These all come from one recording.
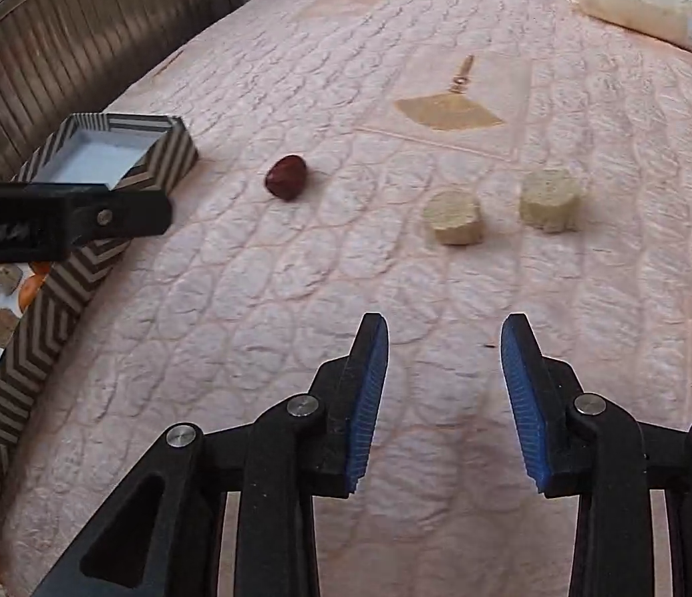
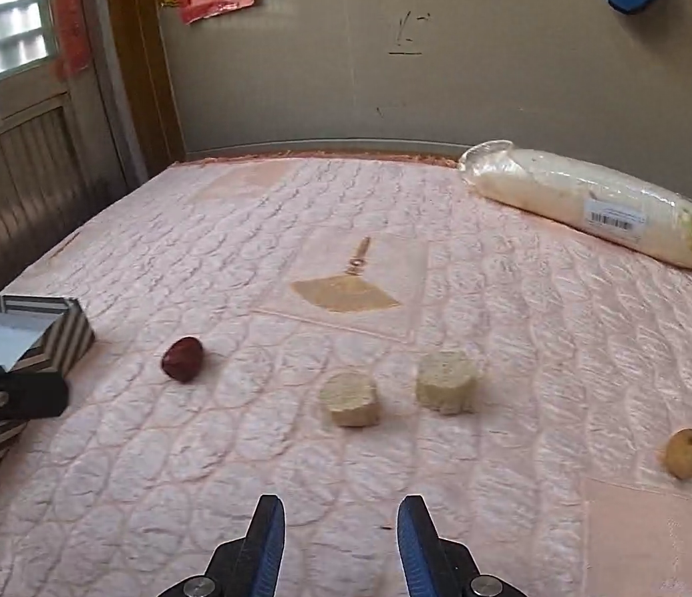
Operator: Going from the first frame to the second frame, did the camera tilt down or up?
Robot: up
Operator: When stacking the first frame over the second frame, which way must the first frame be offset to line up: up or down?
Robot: down
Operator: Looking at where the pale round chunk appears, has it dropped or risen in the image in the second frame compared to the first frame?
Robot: dropped
